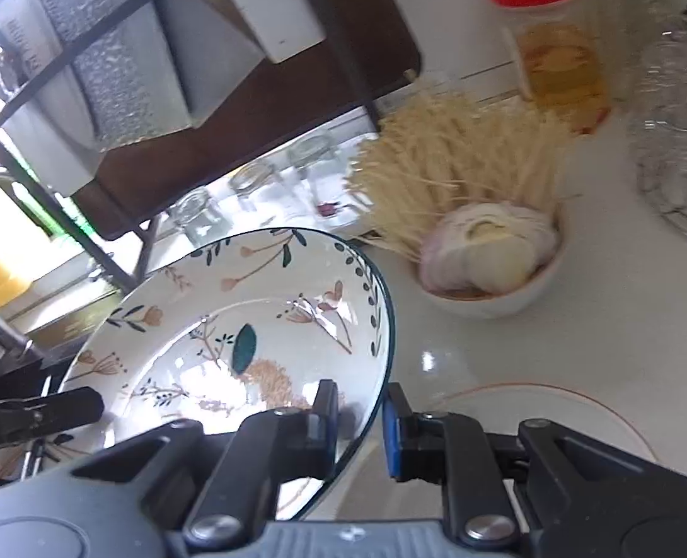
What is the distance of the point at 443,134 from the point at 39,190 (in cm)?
33.9

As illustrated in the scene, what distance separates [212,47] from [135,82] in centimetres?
6.4

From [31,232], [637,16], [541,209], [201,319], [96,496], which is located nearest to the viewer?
[96,496]

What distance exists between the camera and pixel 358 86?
32.0cm

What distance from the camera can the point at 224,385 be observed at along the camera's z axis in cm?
19.2

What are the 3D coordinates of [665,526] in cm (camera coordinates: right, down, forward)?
(4.5, 3.5, 4.7)

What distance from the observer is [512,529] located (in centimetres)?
5.4

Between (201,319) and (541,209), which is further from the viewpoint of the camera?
(541,209)

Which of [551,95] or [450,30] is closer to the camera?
[551,95]

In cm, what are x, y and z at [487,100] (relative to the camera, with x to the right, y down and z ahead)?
(16.6, -20.7, 49.6)

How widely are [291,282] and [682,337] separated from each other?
10.13 inches

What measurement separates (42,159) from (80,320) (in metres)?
0.346

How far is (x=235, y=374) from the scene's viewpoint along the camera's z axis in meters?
0.193

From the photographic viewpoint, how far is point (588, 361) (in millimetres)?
276

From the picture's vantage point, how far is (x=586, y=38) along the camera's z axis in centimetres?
34.9

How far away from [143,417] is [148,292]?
2.55 inches

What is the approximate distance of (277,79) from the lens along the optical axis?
39.1cm

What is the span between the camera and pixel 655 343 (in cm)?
26.0

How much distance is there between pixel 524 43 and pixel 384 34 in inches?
5.13

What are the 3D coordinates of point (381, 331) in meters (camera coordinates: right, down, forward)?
(0.012, 0.018, 0.154)

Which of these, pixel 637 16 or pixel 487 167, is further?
pixel 637 16

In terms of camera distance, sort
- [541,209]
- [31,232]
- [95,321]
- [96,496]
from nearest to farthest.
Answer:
1. [96,496]
2. [541,209]
3. [95,321]
4. [31,232]

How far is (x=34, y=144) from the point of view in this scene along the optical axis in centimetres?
31.6
